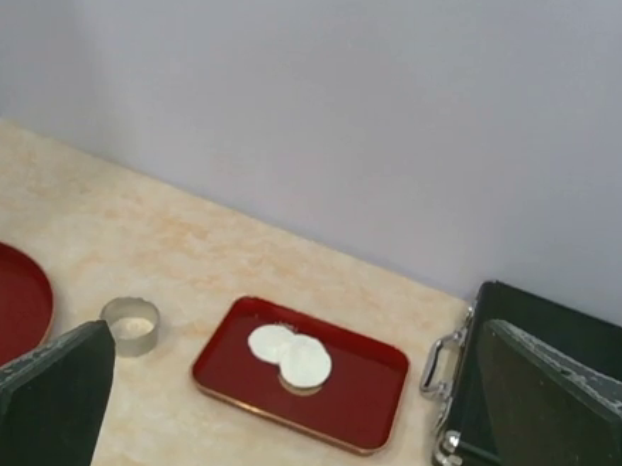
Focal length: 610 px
Is the surface at (286, 364) more distant from the camera than 1.5 m?
Answer:
No.
How far off is the surface at (217, 377) from whoever took this picture?
Answer:
Roughly 0.719 m.
Which is closer: the surface at (199, 424), the surface at (415, 146)?
Answer:
The surface at (199, 424).
Tell me the distance between the camera and the surface at (557, 200).
Answer:
Roughly 0.781 m.
The surface at (444, 37) — depth?
Answer:
Roughly 0.730 m.
How far away from the viewer does the surface at (204, 387) sit?
Answer:
Roughly 0.693 m.
